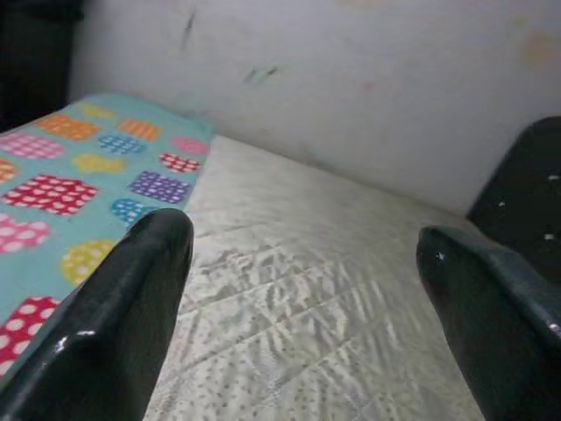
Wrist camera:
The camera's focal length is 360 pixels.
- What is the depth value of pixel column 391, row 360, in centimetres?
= 65.8
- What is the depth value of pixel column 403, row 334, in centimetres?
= 73.6
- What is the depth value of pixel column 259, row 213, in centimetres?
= 96.9
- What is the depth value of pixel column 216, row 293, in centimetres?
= 65.0
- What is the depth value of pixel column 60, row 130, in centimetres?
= 95.0
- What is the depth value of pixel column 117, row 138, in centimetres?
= 103.1
